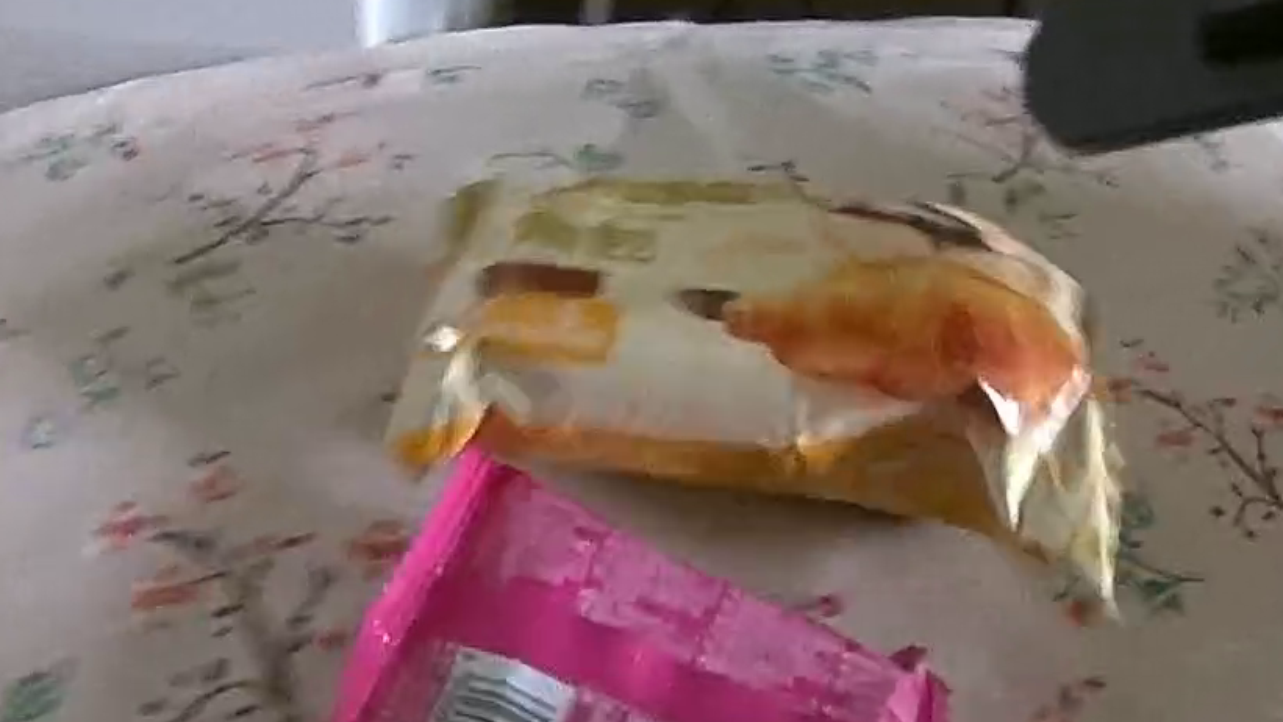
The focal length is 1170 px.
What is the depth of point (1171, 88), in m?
0.09
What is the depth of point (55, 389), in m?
0.21
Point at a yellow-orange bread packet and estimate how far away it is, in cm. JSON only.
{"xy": [775, 336], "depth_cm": 16.4}
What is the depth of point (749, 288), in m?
0.17
